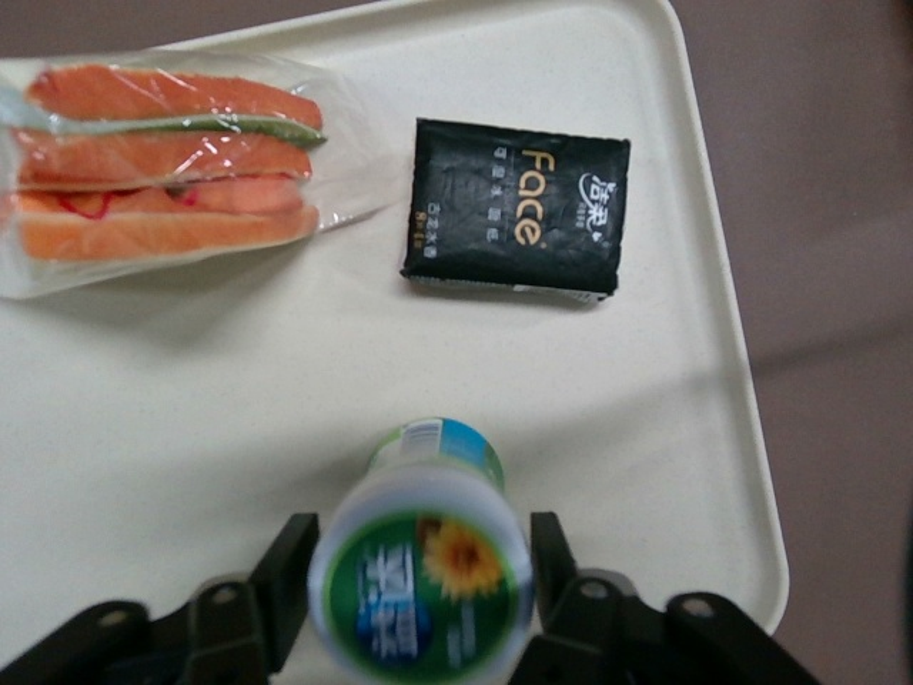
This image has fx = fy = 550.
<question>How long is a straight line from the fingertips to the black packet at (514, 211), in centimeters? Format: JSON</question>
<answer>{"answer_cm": 10.3}</answer>
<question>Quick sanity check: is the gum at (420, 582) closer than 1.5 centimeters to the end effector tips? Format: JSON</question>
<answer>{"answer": false}</answer>
